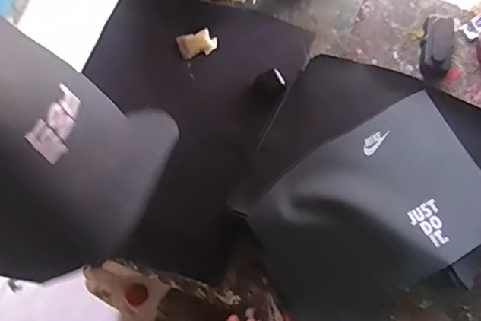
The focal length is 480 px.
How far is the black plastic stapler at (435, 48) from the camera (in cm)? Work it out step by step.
Opposite edges: (441, 16), (432, 81)
Physical span ≈ 11.3 cm
Span in pixels = sqrt((441 - 432)^2 + (81 - 16)^2) = 66 px
Distance = focal length * physical span / span in pixels = 480 * 11.3 / 66 = 82.2 cm
